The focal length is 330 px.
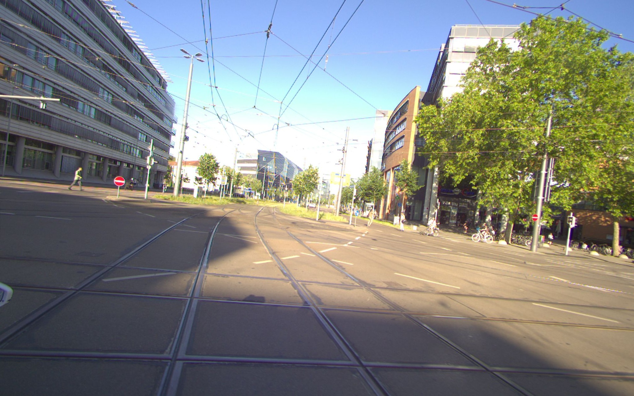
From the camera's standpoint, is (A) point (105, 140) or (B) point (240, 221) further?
(A) point (105, 140)

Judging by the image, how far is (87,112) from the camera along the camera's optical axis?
148 feet

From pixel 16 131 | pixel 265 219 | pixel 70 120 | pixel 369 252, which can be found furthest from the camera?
pixel 70 120

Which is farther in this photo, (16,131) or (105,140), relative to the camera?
(105,140)

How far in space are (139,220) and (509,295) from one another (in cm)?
1182

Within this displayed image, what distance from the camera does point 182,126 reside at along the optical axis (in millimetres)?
32759

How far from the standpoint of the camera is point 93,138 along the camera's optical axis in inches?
1855

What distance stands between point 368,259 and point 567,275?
318 inches

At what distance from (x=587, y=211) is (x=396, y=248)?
2609 inches

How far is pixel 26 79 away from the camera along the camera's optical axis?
34950 mm

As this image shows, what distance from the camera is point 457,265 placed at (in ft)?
36.2

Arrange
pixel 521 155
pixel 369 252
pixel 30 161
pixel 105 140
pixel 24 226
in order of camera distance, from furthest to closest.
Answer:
pixel 105 140
pixel 30 161
pixel 521 155
pixel 369 252
pixel 24 226

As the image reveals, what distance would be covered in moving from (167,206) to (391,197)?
50.2m

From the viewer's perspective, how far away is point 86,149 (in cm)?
4538

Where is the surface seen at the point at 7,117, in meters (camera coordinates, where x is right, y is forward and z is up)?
(-30.91, 32.42, 8.50)

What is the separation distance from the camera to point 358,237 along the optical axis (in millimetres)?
16711

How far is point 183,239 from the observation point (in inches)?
353

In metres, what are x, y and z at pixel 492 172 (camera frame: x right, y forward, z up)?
(15.83, 29.57, 3.03)

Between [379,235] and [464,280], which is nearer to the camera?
[464,280]

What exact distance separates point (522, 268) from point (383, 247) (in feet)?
17.2

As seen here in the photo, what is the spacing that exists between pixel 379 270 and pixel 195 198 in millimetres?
32564

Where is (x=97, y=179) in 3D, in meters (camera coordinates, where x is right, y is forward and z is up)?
(-34.78, 51.39, 4.24)

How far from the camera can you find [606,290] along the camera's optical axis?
9728mm
